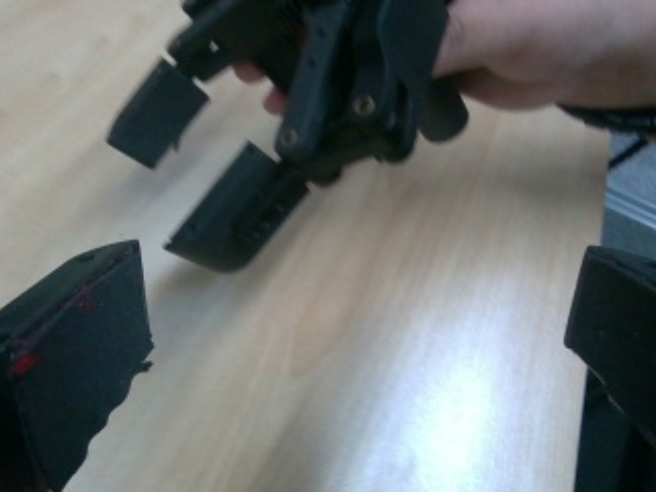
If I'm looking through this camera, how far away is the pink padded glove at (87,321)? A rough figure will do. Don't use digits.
pink padded glove not found

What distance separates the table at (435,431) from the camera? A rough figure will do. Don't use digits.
nineteen centimetres

